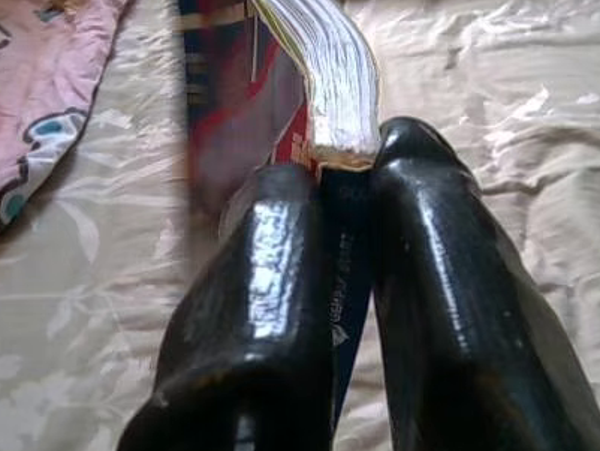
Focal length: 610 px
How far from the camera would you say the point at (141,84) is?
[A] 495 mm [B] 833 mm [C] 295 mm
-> [B]
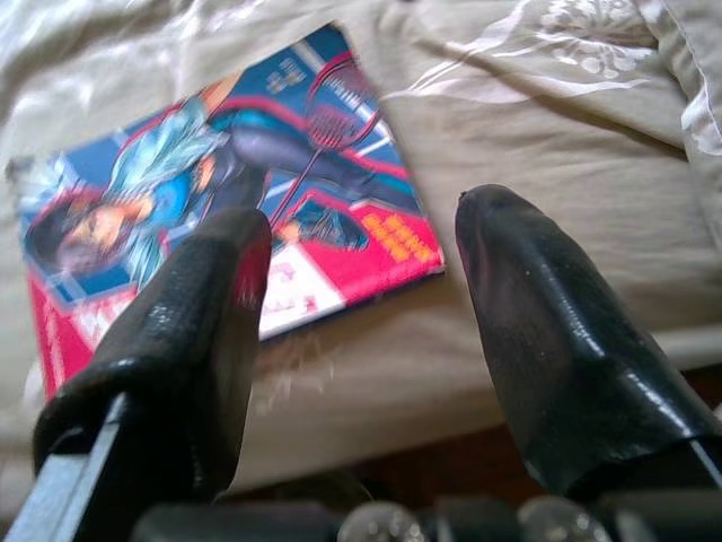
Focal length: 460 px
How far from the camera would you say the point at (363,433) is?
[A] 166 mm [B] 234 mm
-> [B]
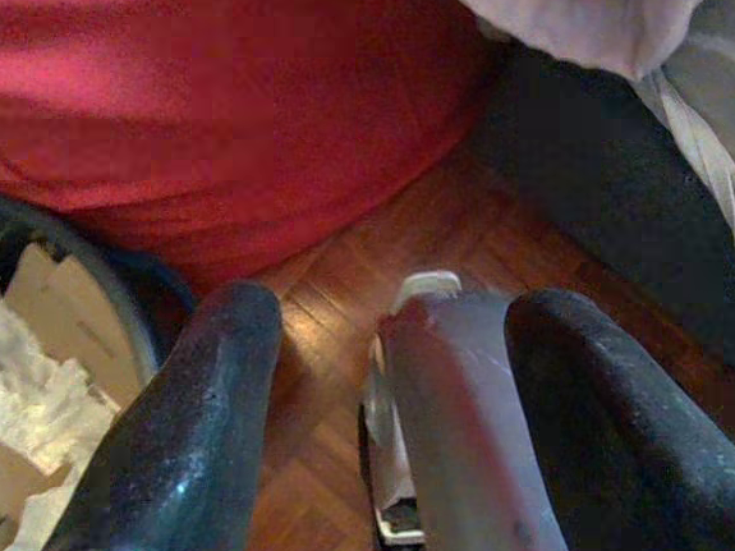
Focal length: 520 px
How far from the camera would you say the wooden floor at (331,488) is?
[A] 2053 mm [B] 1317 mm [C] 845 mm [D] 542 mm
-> [D]
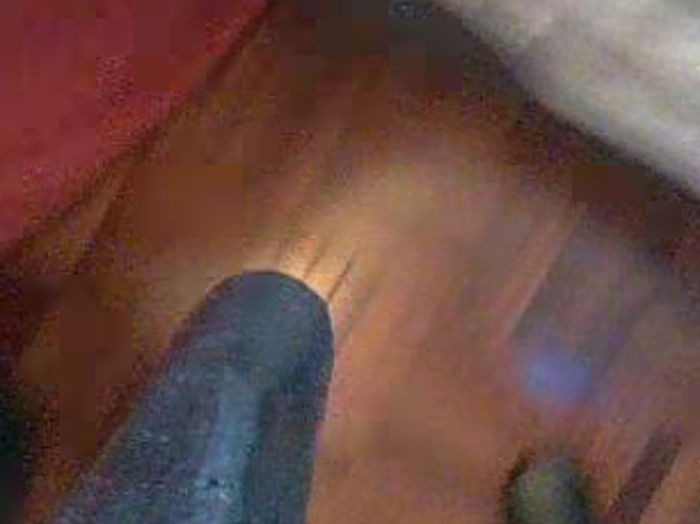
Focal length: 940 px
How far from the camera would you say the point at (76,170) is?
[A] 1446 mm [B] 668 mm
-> [B]
